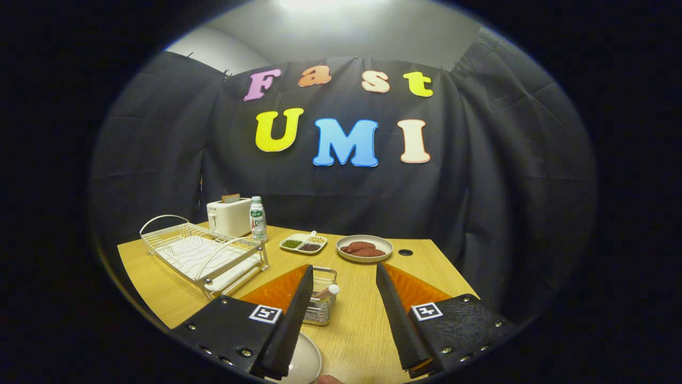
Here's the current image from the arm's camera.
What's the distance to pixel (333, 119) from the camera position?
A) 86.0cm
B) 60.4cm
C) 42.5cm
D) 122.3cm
A) 86.0cm
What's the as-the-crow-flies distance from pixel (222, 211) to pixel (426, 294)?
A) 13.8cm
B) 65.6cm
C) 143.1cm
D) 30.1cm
B) 65.6cm
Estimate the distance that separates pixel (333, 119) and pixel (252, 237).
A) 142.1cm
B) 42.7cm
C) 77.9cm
C) 77.9cm
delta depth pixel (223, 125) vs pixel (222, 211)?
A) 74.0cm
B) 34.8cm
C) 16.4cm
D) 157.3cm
B) 34.8cm
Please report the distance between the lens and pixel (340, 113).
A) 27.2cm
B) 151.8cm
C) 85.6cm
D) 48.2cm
C) 85.6cm
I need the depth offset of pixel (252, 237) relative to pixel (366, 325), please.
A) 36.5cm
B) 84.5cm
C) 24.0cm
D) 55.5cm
A) 36.5cm
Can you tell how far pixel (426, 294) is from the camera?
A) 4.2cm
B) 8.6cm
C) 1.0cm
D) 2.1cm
B) 8.6cm
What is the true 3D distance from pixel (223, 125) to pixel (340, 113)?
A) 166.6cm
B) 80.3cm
B) 80.3cm
